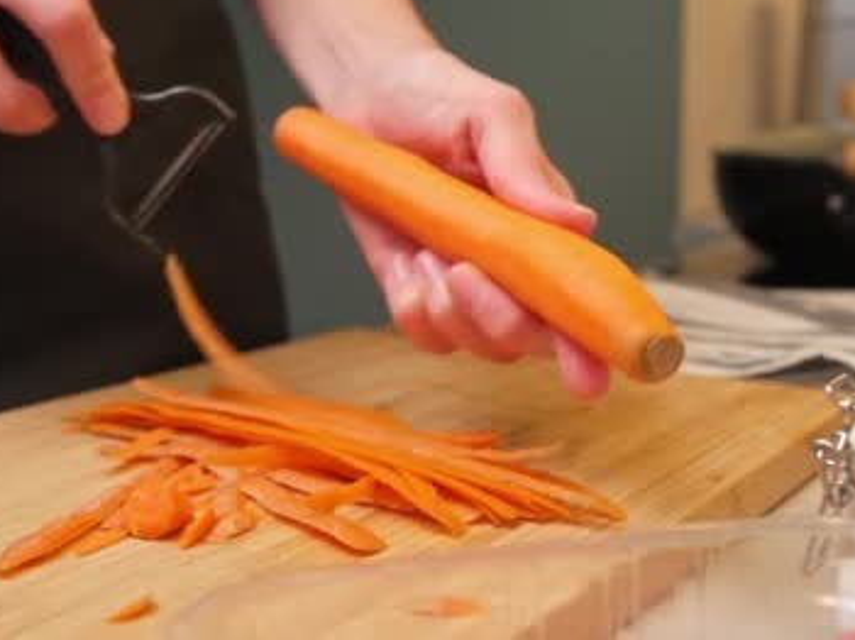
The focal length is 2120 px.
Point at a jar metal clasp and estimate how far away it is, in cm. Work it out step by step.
Pixel: (834, 465)
Endpoints: (814, 572), (851, 374)
Size in the image = √((851 - 814)² + (572 - 374)²) = 201 px
Real size ≈ 7.0 cm
Depth = focal length × real size / size in the image = 2120 × 7.0 / 201 = 73.8 cm
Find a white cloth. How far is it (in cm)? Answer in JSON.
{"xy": [787, 328], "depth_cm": 115.7}
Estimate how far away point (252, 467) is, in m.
0.864
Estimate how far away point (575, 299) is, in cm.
81.3
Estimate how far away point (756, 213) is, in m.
1.510
